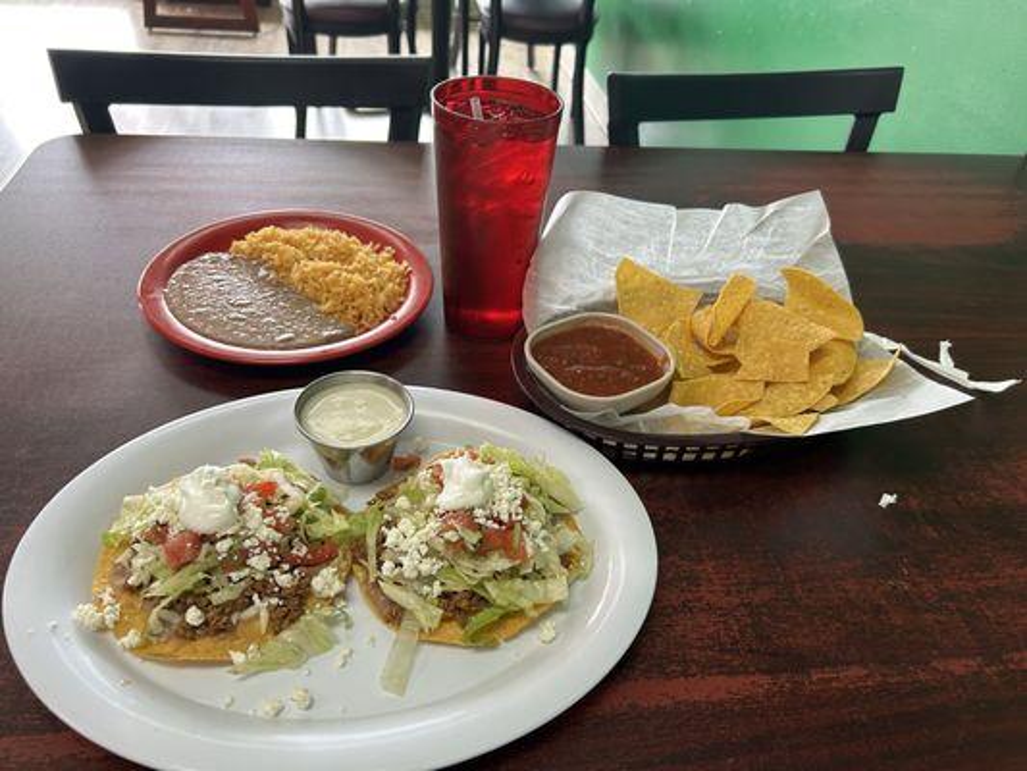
So which is further, the small metal ramekin or the point at (792, 230)?
The more distant is the point at (792, 230).

How far into the scene is the black chip basket, counting from the camera?
It's roughly 605 millimetres from the lens.

Estimate the camera's range to the white paper liner.
Roughly 758 millimetres from the viewpoint.

The red plastic cup — depth?
I'd estimate 659 millimetres.

Please tell me the depth of the point at (264, 195) as seen from the camera.
835 millimetres.

How far away does the point at (484, 540) sit from the point where this was shot?
Roughly 566 millimetres.

Estimate the distance between the camera and the point at (62, 610).
Roughly 528 millimetres from the viewpoint.

